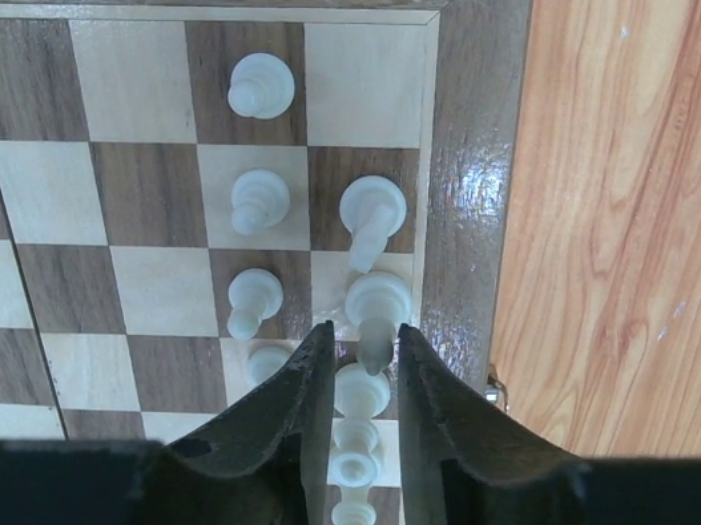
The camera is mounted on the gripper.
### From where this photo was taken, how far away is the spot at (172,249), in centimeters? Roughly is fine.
17 cm

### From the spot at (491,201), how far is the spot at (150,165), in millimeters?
94 mm

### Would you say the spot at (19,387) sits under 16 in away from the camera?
Yes

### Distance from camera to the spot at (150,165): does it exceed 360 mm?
No

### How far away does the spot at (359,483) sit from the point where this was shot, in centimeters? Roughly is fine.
19 cm

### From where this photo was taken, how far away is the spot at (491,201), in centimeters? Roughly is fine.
16 cm

